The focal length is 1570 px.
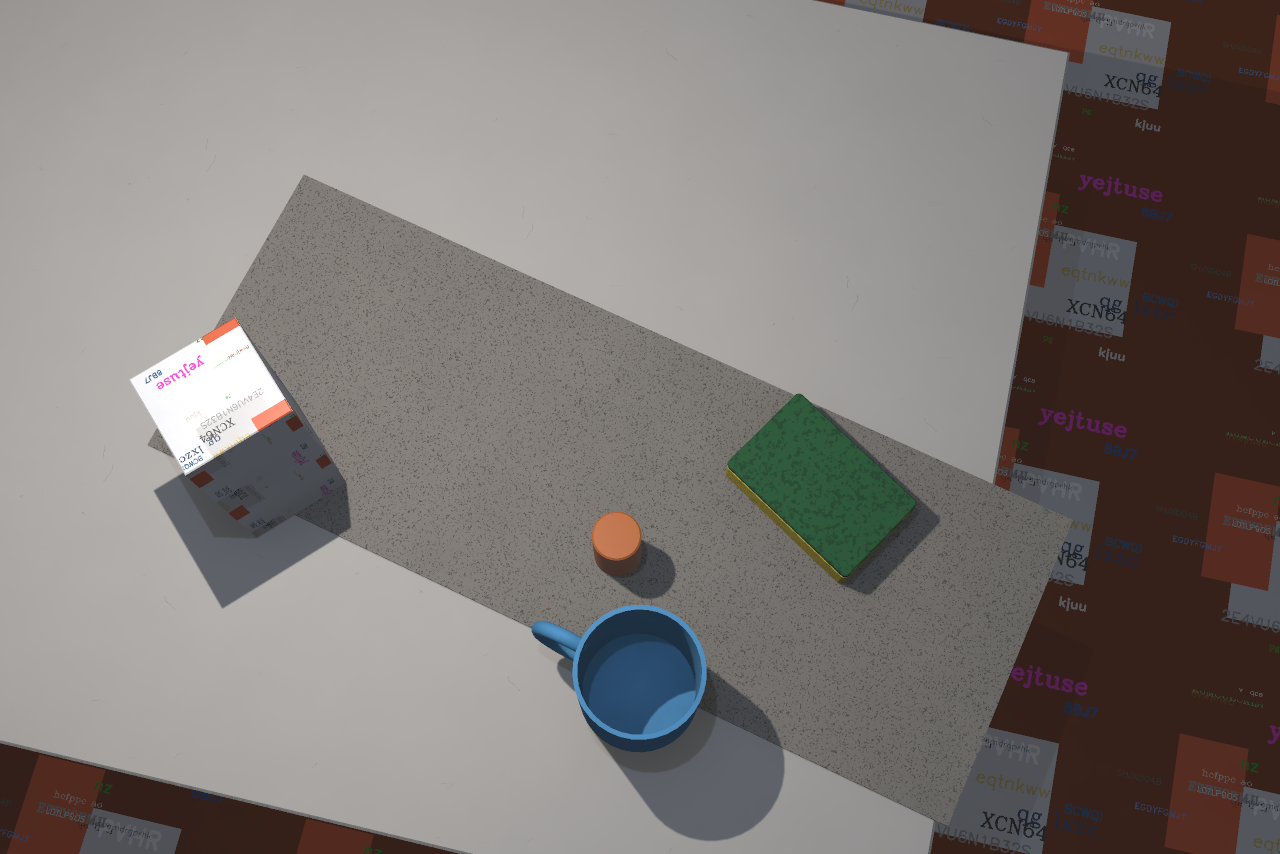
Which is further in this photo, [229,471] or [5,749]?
[5,749]

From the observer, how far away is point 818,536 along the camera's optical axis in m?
1.071

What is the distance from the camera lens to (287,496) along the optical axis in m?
1.064

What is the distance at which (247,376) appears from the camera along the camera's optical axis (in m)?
0.942

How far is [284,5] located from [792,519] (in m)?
0.563

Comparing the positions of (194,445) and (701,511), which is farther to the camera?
(701,511)

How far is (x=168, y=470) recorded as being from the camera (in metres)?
1.117

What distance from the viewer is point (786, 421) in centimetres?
109.3

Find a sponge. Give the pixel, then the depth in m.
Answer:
(819, 488), 1.080 m

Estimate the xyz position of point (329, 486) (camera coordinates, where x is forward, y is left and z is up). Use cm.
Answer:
(109.8, 21.7, -4.2)

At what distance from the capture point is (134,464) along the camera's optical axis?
111.8 centimetres

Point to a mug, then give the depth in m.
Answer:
(633, 674), 1.073 m

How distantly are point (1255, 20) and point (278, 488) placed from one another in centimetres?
158.6

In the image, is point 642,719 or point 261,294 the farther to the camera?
point 261,294

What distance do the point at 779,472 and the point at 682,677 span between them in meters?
0.155

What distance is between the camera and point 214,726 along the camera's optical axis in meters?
1.069

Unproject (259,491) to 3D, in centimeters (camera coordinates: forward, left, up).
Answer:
(102.4, 24.8, -4.2)

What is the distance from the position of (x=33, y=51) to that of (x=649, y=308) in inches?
20.33

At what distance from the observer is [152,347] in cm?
114.2
